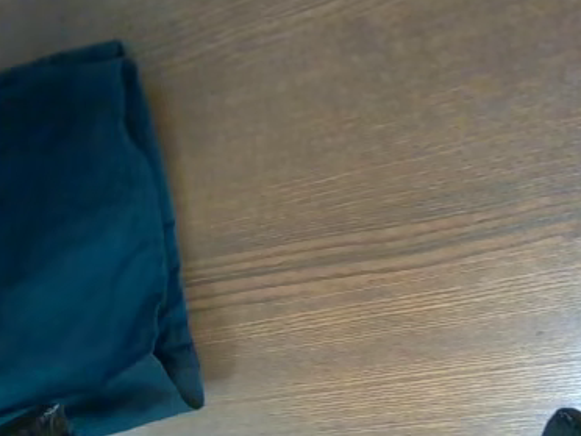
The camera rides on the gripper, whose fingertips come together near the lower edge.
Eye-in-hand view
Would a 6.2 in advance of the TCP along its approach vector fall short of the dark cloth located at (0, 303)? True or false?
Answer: true
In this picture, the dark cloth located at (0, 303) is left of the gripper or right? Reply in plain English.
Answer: Measured against the claw, the dark cloth located at (0, 303) lies left.
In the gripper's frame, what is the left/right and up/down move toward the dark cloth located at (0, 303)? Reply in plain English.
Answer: In the tool frame, pointing the fingers straight at the dark cloth located at (0, 303) calls for a shift of 9.4 in left and 5.2 in down.
